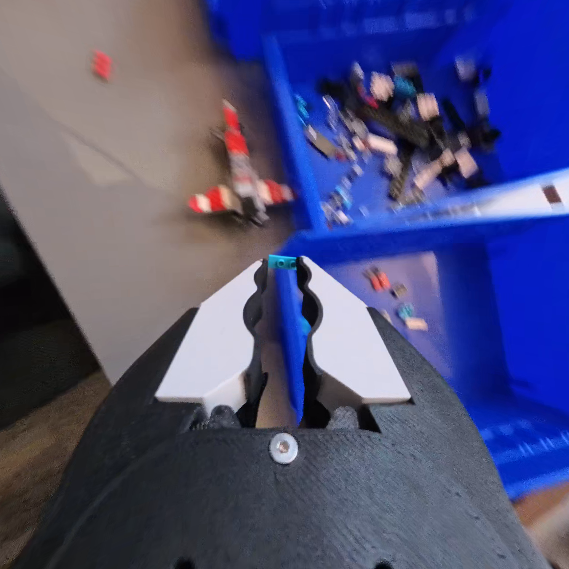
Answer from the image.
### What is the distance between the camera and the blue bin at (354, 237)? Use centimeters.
18.2 cm

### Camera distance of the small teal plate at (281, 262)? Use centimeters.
15.3 cm

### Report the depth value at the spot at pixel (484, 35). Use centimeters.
28.1 cm

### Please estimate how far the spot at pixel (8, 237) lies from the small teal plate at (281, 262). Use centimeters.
30.1 cm

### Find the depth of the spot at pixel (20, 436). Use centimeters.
94.5 cm

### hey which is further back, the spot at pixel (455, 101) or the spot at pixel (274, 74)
The spot at pixel (455, 101)

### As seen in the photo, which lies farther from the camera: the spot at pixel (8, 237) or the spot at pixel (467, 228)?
The spot at pixel (8, 237)

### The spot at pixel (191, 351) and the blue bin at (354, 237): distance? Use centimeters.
14.6 cm

